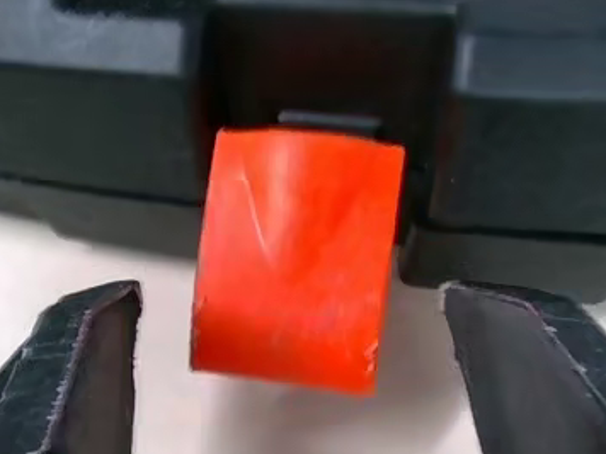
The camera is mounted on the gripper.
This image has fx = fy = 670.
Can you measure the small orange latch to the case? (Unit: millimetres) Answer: 45 mm.
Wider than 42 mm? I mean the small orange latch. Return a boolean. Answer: False
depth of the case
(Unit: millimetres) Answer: 83 mm.
